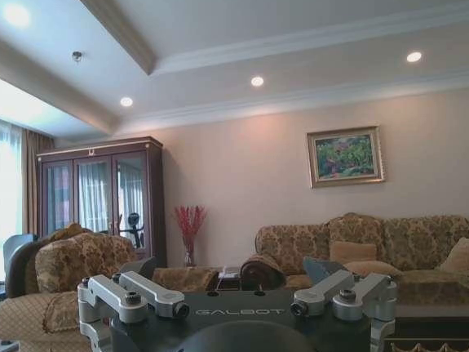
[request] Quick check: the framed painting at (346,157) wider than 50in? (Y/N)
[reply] N
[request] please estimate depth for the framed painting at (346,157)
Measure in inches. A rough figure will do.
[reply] 142in
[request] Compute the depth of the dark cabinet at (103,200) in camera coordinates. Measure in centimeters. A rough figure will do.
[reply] 378cm
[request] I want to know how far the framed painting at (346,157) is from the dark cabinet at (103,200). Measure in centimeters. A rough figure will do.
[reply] 284cm
